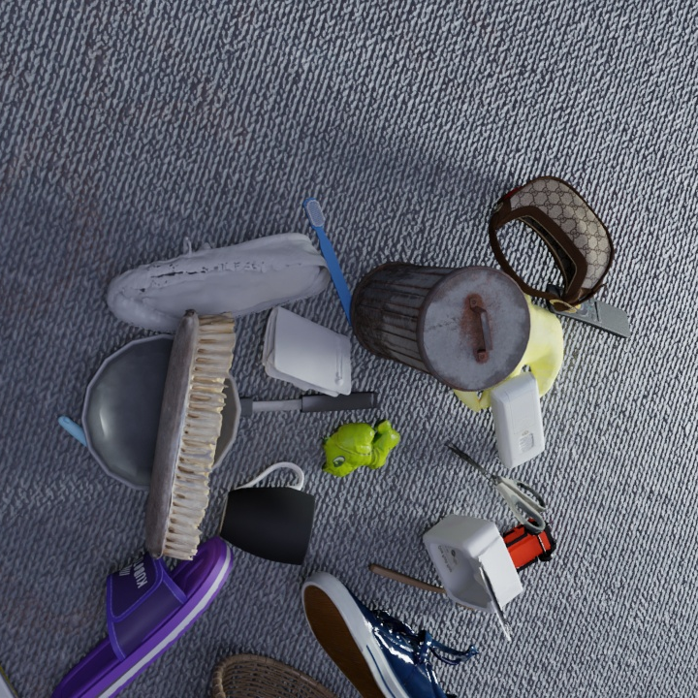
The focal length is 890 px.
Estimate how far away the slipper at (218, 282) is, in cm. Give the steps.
Edge pixels: (106, 304), (319, 255)
Physical span across the line of sight ≈ 24.3 cm
Apparent span = sqrt((319 - 106)^2 + (304 - 255)^2) = 219 px
Distance from the camera = focal length * physical span / apparent span = 890 * 24.3 / 219 = 98.8 cm
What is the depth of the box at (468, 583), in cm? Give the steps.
Edge pixels: (451, 514), (508, 641)
Physical span across the line of sight ≈ 16.7 cm
Apparent span = sqrt((508 - 451)^2 + (641 - 514)^2) = 139 px
Distance from the camera = focal length * physical span / apparent span = 890 * 16.7 / 139 = 106.9 cm
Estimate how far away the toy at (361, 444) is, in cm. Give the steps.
Edge pixels: (324, 454), (400, 437)
Physical span across the line of sight ≈ 9.6 cm
Apparent span = sqrt((400 - 324)^2 + (454 - 437)^2) = 78 px
Distance from the camera = focal length * physical span / apparent span = 890 * 9.6 / 78 = 109.5 cm
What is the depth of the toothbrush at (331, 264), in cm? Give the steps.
Edge pixels: (305, 199), (350, 317)
Physical span across the line of sight ≈ 15.0 cm
Apparent span = sqrt((350 - 305)^2 + (317 - 199)^2) = 126 px
Distance from the camera = focal length * physical span / apparent span = 890 * 15.0 / 126 = 106.0 cm
